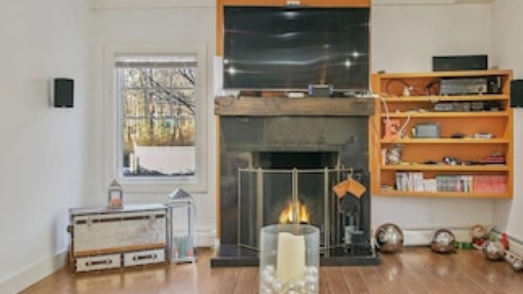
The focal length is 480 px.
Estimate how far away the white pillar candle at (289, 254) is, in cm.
171.9
